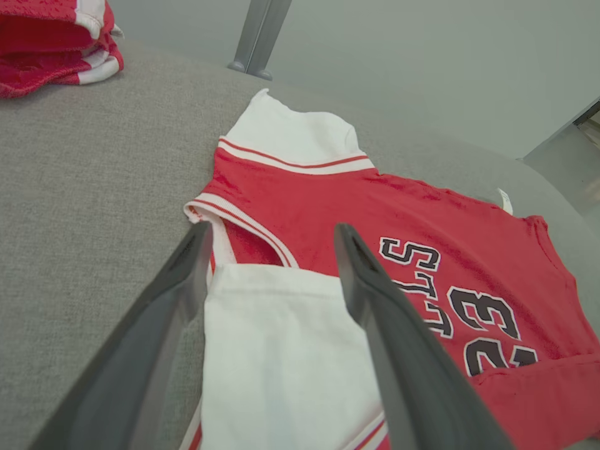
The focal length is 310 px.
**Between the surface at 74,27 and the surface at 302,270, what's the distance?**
24.6 cm

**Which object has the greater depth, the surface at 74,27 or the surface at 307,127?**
The surface at 307,127

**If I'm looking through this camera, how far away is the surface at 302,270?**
19.9 cm

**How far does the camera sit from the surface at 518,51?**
75.7 cm

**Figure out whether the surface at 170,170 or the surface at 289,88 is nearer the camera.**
The surface at 170,170

